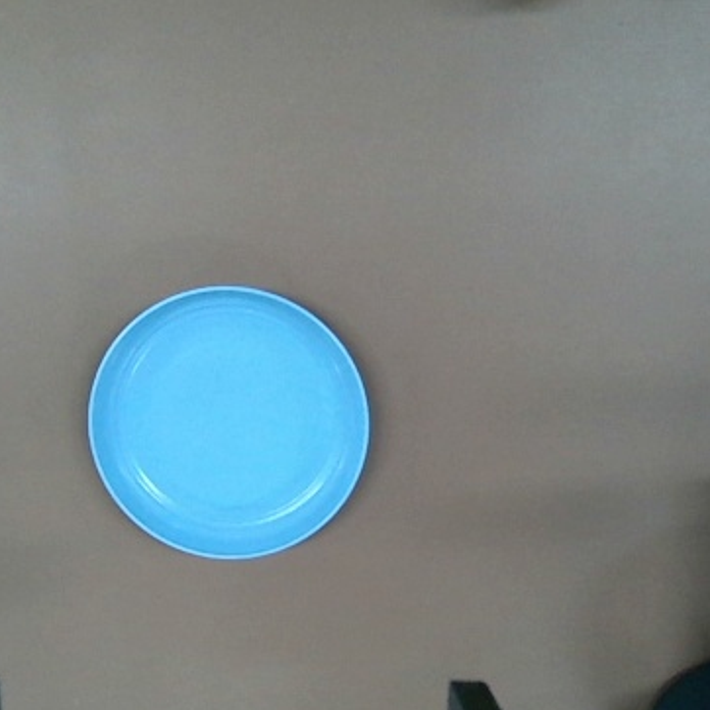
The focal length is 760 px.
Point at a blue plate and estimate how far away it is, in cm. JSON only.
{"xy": [226, 401], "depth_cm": 55.4}
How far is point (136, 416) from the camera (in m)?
0.556
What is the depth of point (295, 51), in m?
0.503
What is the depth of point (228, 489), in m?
0.569
